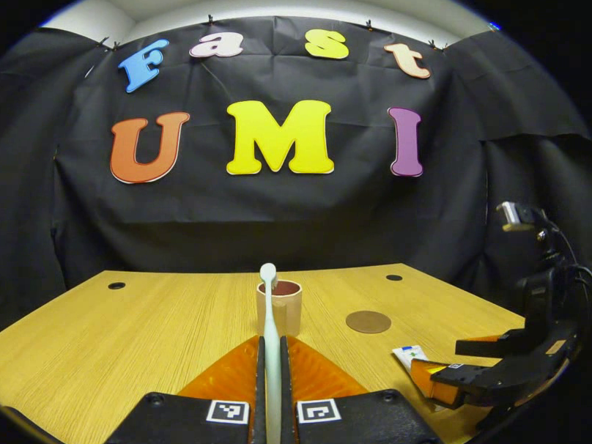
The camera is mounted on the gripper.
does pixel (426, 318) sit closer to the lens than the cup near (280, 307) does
no
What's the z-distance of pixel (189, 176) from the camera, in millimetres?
Depth: 670 mm.
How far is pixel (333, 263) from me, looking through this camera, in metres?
The camera is 0.769 m from pixel (333, 263).
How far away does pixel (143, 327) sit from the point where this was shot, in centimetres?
Approximately 32.0 cm.
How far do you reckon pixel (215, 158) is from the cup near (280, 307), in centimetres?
About 57.2 cm apart.
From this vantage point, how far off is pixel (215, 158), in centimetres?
About 68.8 cm.
